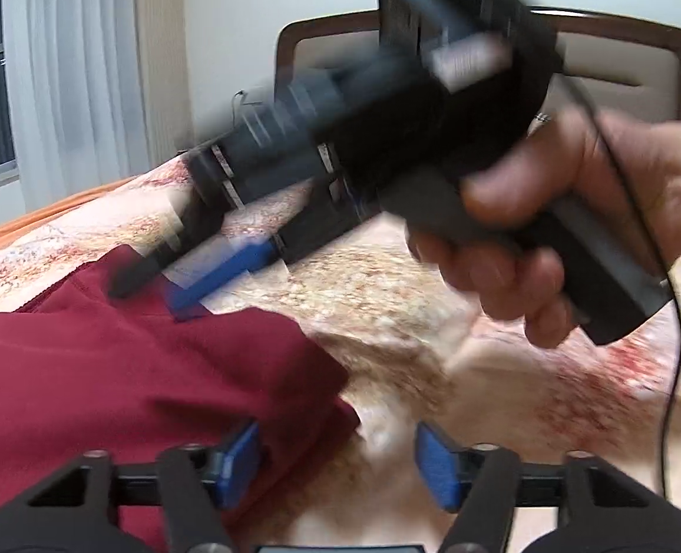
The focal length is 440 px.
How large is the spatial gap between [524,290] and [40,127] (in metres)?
2.603

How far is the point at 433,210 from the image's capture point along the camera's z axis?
151mm

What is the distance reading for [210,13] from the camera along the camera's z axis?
7.248 feet

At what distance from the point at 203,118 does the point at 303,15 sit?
3.429ft

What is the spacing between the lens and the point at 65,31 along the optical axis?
1.823 m

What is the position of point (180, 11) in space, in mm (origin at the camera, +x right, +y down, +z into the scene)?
(-1012, -1735, 2303)

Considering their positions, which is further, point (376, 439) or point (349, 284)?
point (349, 284)

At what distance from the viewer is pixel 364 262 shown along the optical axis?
1.267 ft

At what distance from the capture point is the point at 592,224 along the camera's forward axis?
0.502ft

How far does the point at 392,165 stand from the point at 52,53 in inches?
104.26

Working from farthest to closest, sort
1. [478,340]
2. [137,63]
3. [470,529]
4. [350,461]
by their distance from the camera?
[137,63], [478,340], [350,461], [470,529]

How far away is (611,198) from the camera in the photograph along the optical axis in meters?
0.153

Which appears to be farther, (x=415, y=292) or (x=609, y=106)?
(x=609, y=106)

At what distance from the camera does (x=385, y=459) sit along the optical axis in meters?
0.195

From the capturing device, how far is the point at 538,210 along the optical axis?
0.151 meters

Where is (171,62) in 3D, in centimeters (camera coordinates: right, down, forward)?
(-105.7, -138.7, 239.3)

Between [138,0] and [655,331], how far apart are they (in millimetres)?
2922

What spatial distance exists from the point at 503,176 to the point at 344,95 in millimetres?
64

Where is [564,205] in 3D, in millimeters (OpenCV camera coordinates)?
(86, -29, 152)

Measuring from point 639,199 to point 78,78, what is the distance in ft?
8.875

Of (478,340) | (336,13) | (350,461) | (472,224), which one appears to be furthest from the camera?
(336,13)

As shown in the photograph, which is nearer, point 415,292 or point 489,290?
point 489,290

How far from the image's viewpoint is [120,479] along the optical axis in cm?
8.1
